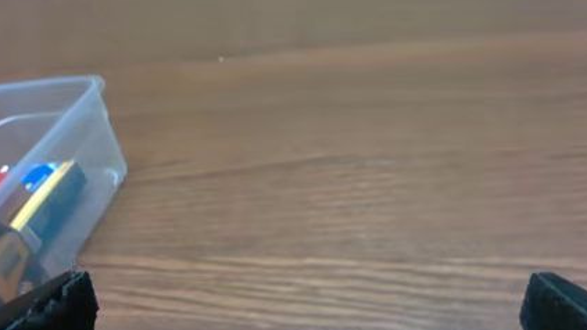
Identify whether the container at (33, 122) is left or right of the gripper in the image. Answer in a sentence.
The side of the gripper that the container at (33, 122) is on is the left.
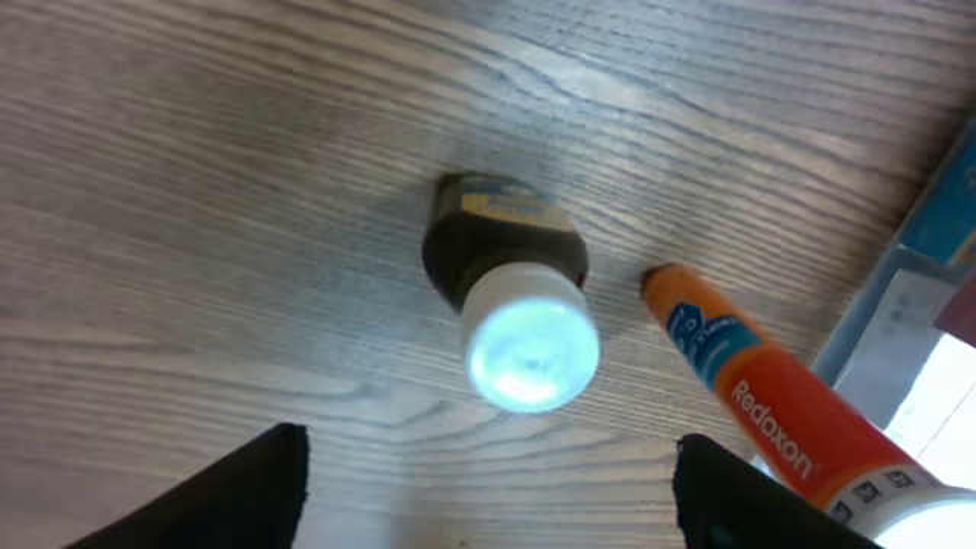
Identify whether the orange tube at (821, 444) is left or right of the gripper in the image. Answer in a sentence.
The side of the gripper that the orange tube at (821, 444) is on is the right.
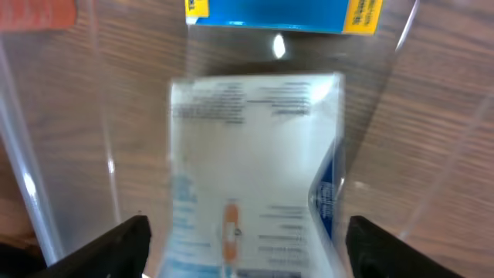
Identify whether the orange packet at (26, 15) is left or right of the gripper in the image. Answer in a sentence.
The side of the gripper that the orange packet at (26, 15) is on is the left.
